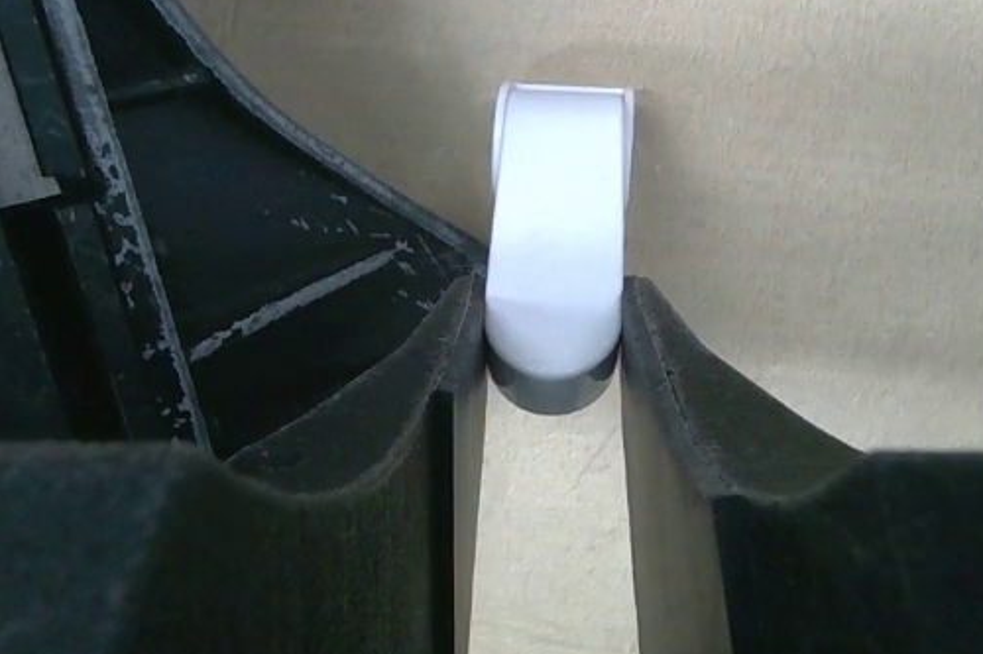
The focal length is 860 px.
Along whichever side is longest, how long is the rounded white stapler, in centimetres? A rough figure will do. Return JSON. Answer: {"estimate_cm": 6}
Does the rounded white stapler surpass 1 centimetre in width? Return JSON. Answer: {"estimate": true}
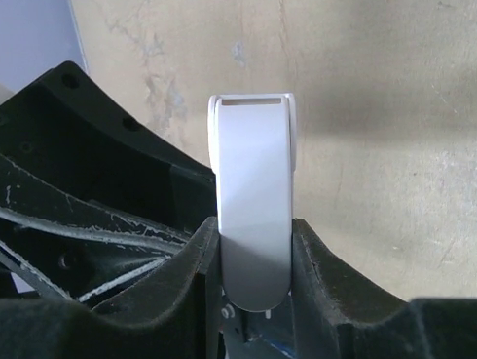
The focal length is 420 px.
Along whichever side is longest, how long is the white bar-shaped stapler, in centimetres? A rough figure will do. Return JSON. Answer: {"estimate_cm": 7}
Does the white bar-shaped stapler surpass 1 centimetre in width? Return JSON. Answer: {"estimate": true}
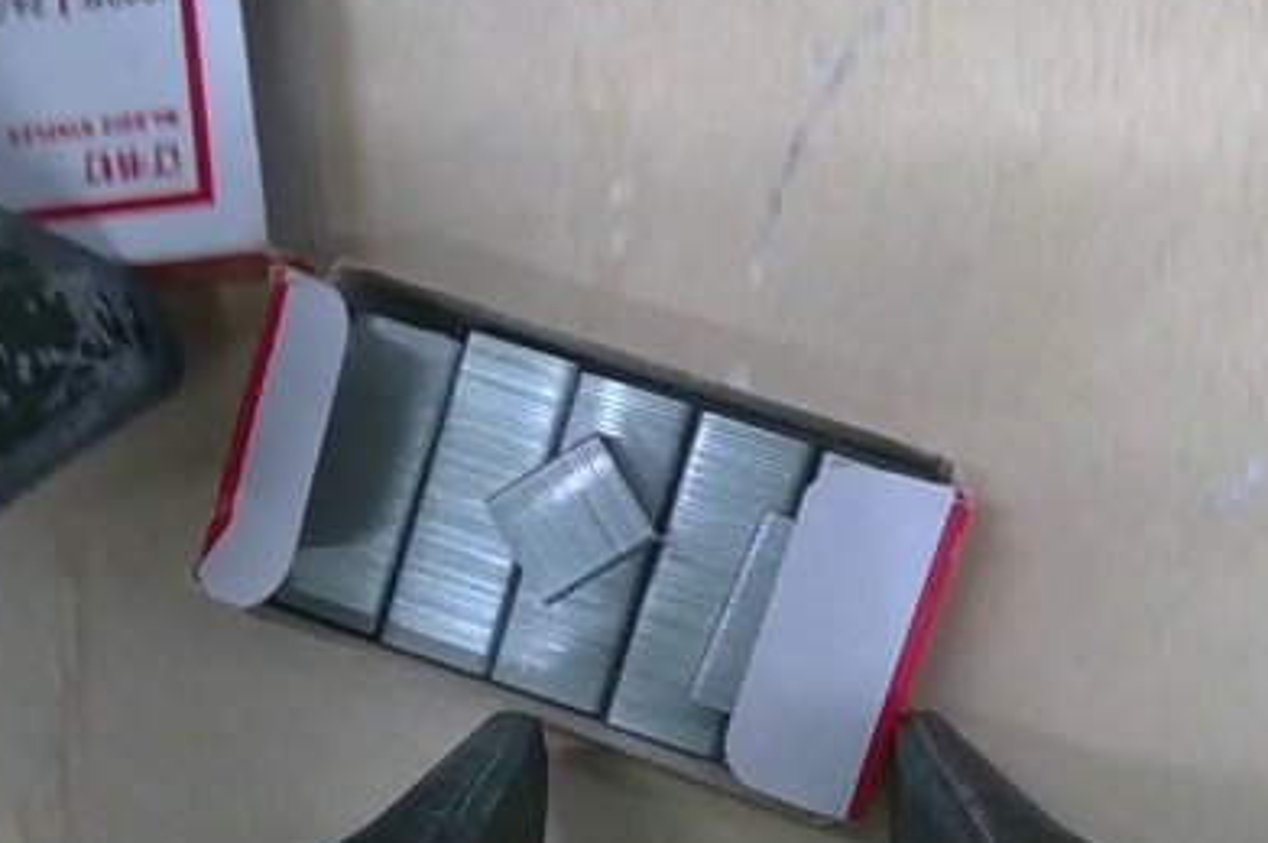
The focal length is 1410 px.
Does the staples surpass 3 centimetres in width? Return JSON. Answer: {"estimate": false}
